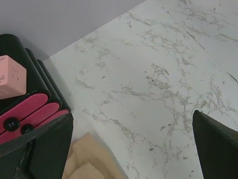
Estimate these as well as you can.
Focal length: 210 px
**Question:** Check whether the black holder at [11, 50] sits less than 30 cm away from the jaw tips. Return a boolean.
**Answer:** False

